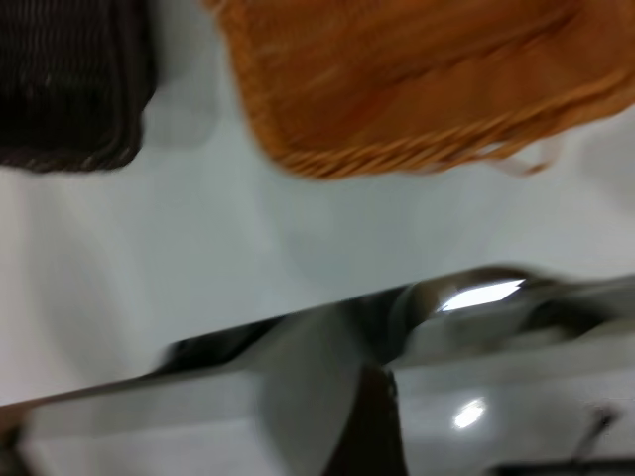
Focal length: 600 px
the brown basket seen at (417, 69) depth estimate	0.35 m
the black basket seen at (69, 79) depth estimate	0.43 m
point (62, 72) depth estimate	0.43 m
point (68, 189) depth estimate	0.53 m
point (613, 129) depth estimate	0.32 m
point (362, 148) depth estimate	0.29 m
